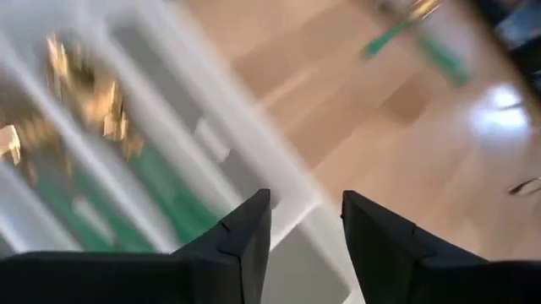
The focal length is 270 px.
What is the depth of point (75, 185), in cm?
20.9
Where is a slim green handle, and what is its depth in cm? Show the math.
Position in the image: (438, 53)
Endpoints: (423, 36), (466, 81)
Size in the image = sqrt((466 - 423)^2 + (81 - 36)^2) = 62 px
Physical size: about 9.9 cm
Distance = focal length * physical size / size in the image = 270 * 9.9 / 62 = 43.1 cm
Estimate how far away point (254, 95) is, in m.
0.29
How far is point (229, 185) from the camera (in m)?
0.25
